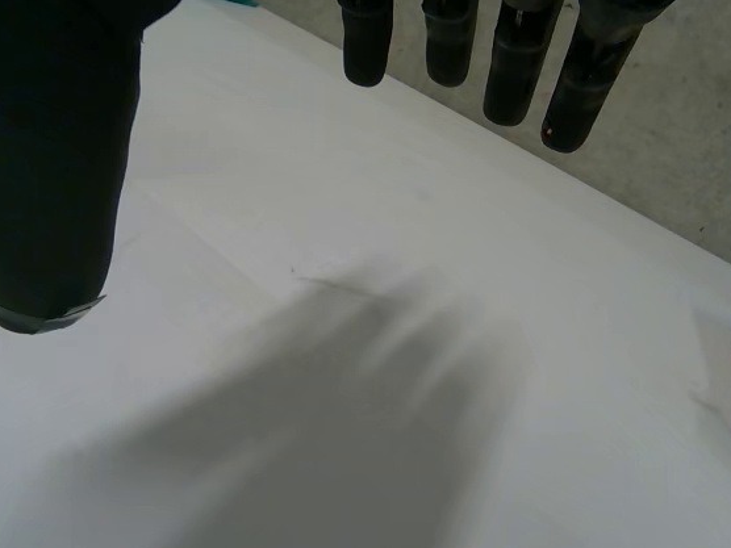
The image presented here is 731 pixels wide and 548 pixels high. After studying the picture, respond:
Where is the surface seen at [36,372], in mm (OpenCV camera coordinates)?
(-98, 30, 150)

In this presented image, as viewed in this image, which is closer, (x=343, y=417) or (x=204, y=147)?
(x=343, y=417)

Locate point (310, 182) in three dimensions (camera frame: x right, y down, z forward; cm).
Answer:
(-3.5, -5.9, 33.1)

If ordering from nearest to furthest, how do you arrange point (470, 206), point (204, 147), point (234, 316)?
point (234, 316) < point (204, 147) < point (470, 206)

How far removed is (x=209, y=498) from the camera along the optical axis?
14.1cm

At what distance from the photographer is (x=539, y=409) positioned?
0.230 m

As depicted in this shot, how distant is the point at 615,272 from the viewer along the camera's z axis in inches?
16.17

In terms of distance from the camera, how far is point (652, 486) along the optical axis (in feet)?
0.712

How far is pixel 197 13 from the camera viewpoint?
604 mm

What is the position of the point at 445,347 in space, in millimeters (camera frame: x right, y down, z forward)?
(36, 34, 241)

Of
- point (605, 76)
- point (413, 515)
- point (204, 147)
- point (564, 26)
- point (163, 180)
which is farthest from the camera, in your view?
point (564, 26)

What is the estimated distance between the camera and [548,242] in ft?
1.342

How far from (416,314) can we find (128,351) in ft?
0.437

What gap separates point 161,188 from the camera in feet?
0.846

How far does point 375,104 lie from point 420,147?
0.347 feet

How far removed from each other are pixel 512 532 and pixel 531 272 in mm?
205

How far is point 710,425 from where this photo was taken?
27.6 cm

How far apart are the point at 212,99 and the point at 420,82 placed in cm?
41.5

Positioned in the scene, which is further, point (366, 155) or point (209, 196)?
point (366, 155)

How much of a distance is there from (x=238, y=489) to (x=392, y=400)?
0.236ft

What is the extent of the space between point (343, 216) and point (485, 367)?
0.408 feet

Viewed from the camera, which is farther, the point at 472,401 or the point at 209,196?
the point at 209,196

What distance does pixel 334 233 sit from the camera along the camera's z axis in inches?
11.37
